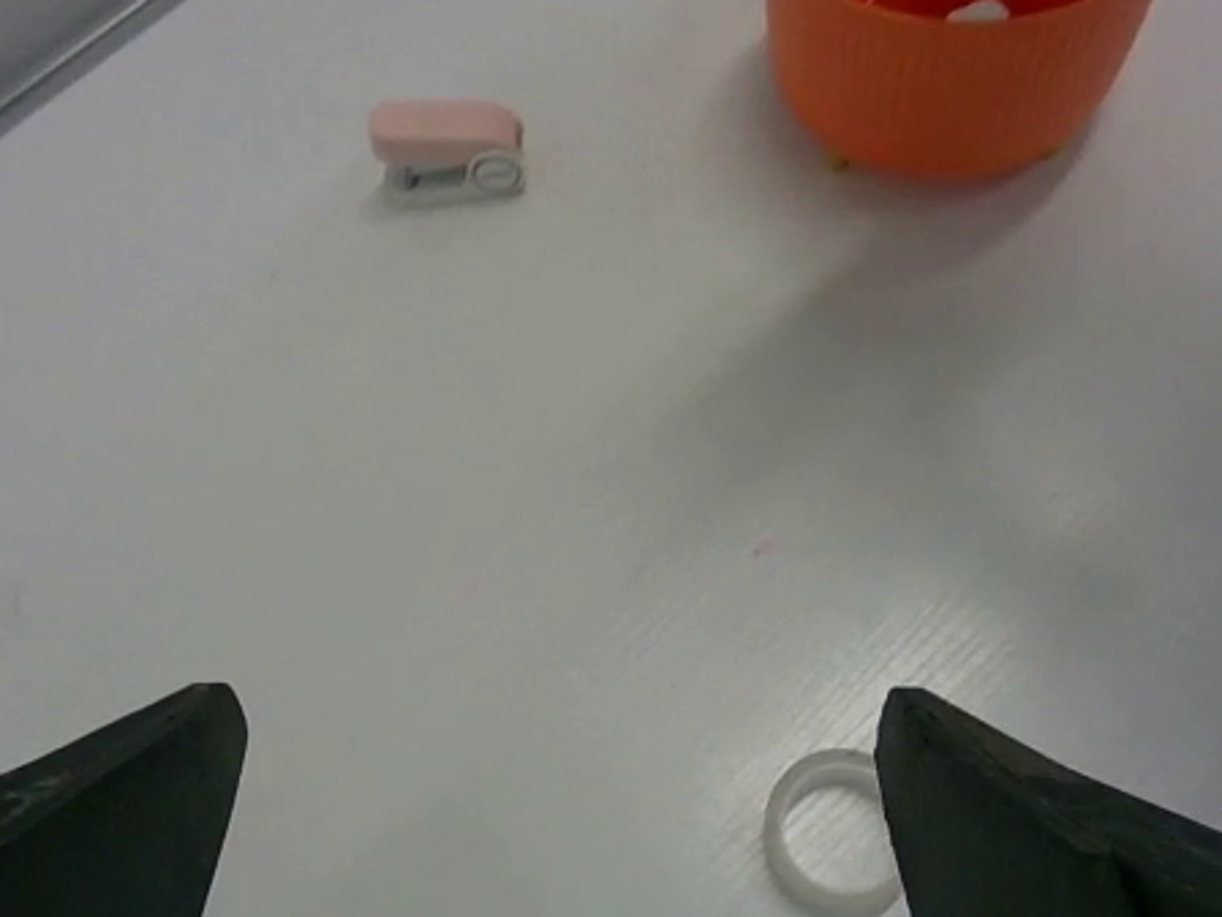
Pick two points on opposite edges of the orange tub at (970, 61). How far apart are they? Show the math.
True span ≈ 13.4 cm
Edge pixels: (771, 51), (1128, 51)
Apparent span = 1128 - 771 = 357 px
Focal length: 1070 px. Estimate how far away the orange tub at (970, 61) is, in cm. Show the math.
Distance = focal length × true span / apparent span = 1070 × 13.4 / 357 = 40.2 cm
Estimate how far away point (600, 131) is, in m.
0.479
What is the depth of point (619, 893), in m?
0.354
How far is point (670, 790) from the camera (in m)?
0.365
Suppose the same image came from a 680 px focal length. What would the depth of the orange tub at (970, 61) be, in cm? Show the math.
Distance = focal length × true span / apparent span = 680 × 13.4 / 357 = 25.5 cm
